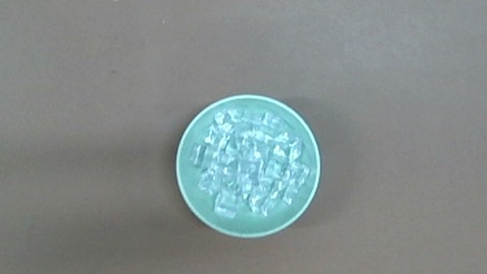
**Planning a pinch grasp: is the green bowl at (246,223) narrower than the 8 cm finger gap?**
nope

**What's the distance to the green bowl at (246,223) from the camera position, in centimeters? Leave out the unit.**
52.3

